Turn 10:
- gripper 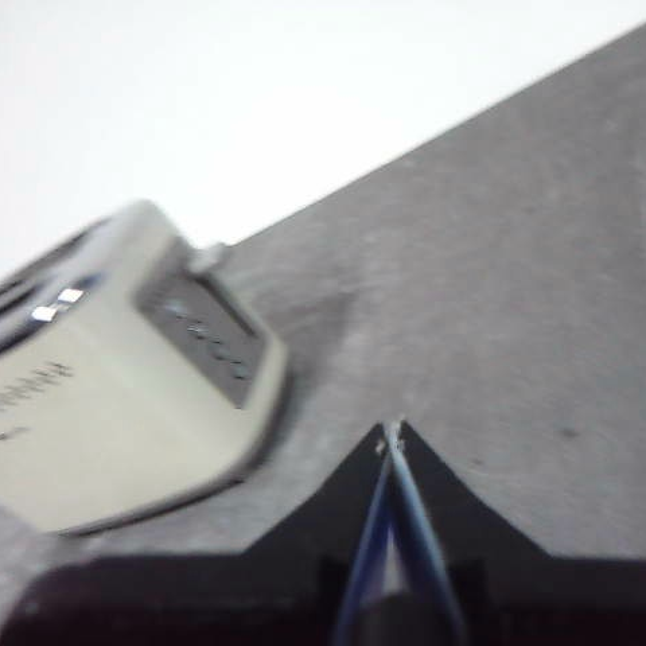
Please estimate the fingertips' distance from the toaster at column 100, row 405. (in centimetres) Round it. 32 cm.
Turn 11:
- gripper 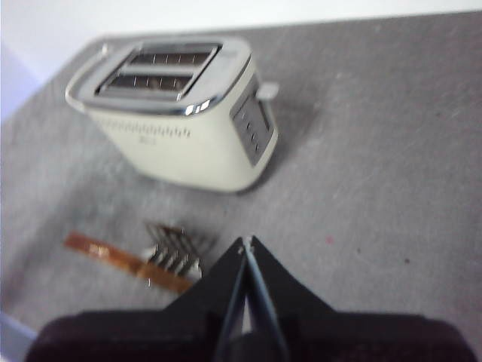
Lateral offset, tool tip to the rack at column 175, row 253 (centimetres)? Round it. Approximately 10 cm left.
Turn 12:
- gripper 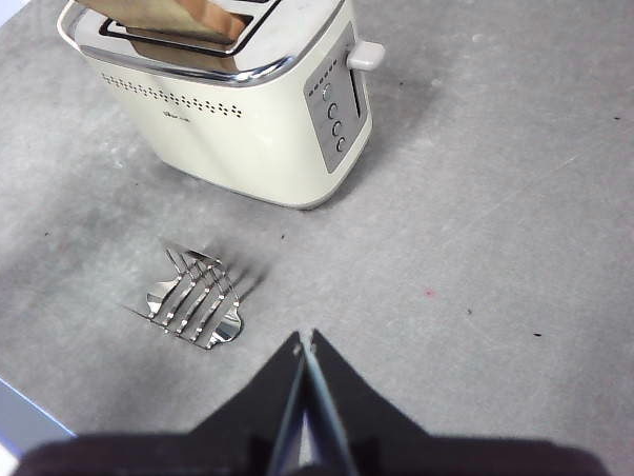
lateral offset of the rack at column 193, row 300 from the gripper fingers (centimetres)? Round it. 11 cm left, more or less.
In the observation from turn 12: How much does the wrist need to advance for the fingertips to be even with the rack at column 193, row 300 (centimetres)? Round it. 32 cm along the approach axis.
